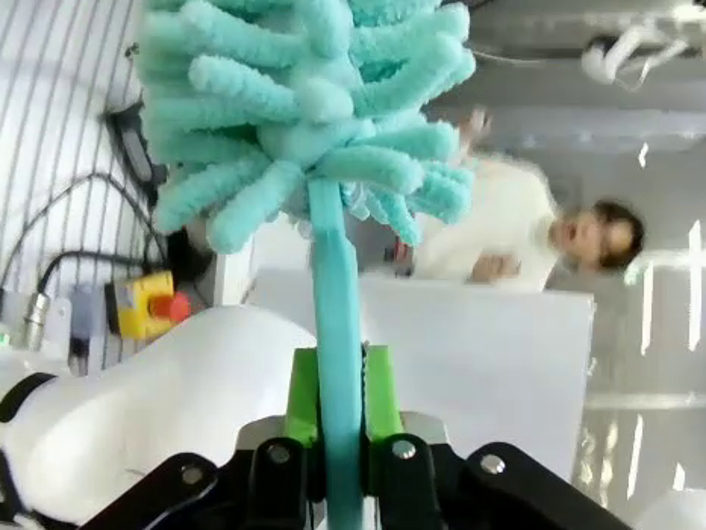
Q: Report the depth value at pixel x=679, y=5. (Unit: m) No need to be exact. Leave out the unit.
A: 2.2
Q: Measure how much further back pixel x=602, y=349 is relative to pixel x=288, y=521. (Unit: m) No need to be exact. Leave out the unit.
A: 2.1
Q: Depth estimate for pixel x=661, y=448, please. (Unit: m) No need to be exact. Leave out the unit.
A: 2.0
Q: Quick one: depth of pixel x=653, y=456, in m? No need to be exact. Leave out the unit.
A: 2.1
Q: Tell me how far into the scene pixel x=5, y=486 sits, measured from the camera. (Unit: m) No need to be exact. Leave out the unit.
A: 0.3
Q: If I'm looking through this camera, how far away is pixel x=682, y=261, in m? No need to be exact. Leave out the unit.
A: 2.1
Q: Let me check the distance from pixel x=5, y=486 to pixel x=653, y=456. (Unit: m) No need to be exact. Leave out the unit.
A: 2.4
